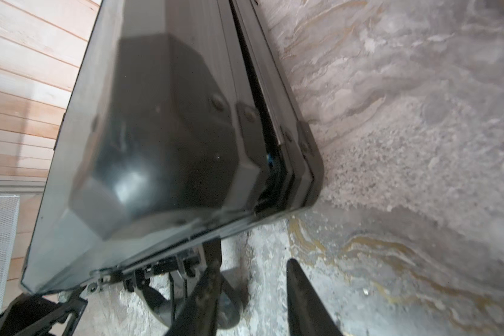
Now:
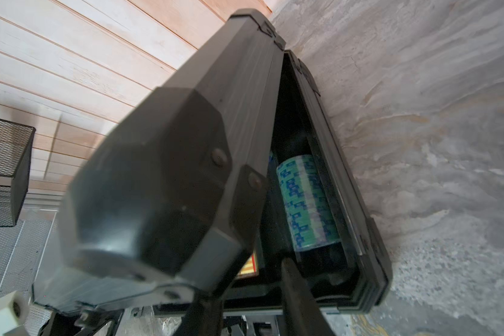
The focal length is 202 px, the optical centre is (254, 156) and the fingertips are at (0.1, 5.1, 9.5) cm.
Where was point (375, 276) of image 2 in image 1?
[295, 168]
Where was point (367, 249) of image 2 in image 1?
[289, 141]
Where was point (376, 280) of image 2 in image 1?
[297, 173]
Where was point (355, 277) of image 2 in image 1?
[282, 178]
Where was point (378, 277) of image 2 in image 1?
[301, 171]
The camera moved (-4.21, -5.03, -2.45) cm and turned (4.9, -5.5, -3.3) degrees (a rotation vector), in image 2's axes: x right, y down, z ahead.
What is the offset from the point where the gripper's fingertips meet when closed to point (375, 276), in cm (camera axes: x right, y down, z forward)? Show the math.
Match in image 1: (295, 168)
Lens distortion: small
With the camera's turn undone = (295, 168) rotated by (-4.9, 5.5, 3.3) degrees = (315, 189)
Parallax in y = 189 − 276 = -87 px
Pixels from centre = 189 − 156 = 33 px
Depth = (focal length × move down − pixels from centre × move ahead) ÷ parallax = (202 × (-5.03) − 33 × (-2.45)) ÷ (-87) = (-1016.06 − (-80.85)) ÷ (-87) = -935.21 ÷ (-87) = 10.7 cm
Right of the camera ≈ 6.4 cm
Down from the camera ≈ 5.9 cm
Offset = (right, down, depth) − fingertips = (6.4, 5.9, 10.7) − (0.1, 5.1, 9.5) = (6.3, 0.8, 1.2) cm
Between the fingers? no
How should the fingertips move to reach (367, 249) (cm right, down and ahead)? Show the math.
Match in image 1: (289, 141)
Lens distortion: small
With the camera's turn undone = (289, 141) rotated by (-4.9, 5.5, 3.3) degrees = (310, 161)
Parallax in y = 161 − 249 = -88 px
Pixels from centre = 161 − 156 = 5 px
Depth = (focal length × move down − pixels from centre × move ahead) ÷ parallax = (202 × (-5.03) − 5 × (-2.45)) ÷ (-88) = (-1016.06 − (-12.25)) ÷ (-88) = -1003.81 ÷ (-88) = 11.4 cm
Right of the camera ≈ 6.4 cm
Down from the camera ≈ 4.9 cm
Offset = (right, down, depth) − fingertips = (6.4, 4.9, 11.4) − (0.1, 5.1, 9.5) = (6.3, -0.2, 1.9) cm
Between the fingers? no
